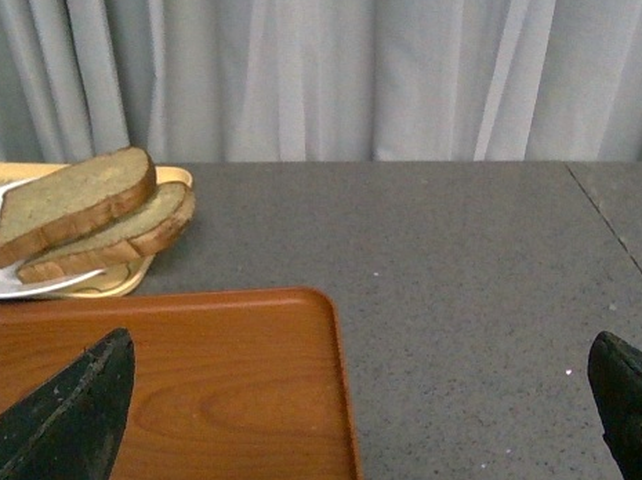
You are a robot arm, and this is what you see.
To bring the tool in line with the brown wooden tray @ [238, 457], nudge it left.
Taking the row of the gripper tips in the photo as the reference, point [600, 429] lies below it.
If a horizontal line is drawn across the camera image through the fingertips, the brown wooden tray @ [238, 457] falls below it.
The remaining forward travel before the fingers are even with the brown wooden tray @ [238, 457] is 14.8 cm.
